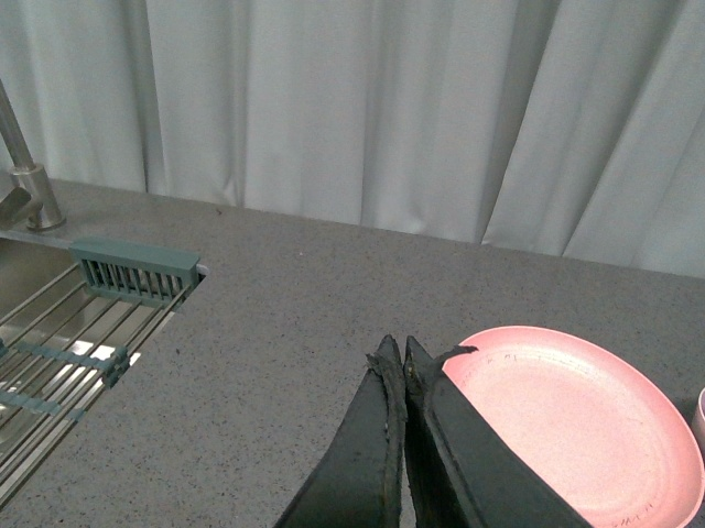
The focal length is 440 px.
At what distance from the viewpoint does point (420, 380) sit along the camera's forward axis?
82mm

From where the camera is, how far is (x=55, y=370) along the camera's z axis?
0.528 m

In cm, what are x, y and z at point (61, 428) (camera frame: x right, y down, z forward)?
(-29.4, 16.0, 44.0)

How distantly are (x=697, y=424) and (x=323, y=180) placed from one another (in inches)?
21.96

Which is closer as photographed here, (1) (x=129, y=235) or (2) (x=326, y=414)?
(2) (x=326, y=414)

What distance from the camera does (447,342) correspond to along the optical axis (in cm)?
51.4

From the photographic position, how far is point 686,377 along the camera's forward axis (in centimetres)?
48.5

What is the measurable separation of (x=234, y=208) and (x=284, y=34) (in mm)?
303

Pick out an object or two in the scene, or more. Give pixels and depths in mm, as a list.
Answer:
- sink rack [136,272]: 637 mm

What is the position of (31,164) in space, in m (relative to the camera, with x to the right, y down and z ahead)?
(-0.472, -0.156, 0.640)

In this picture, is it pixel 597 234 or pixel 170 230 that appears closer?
pixel 597 234

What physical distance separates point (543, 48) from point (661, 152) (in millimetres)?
201

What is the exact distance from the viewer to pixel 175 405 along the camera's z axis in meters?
0.422

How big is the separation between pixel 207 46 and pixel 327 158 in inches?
9.24

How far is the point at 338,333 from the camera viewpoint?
51.9 centimetres

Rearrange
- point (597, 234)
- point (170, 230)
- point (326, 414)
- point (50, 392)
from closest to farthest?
point (326, 414), point (50, 392), point (597, 234), point (170, 230)

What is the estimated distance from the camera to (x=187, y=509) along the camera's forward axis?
0.339 metres

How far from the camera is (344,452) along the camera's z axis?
2.57 inches
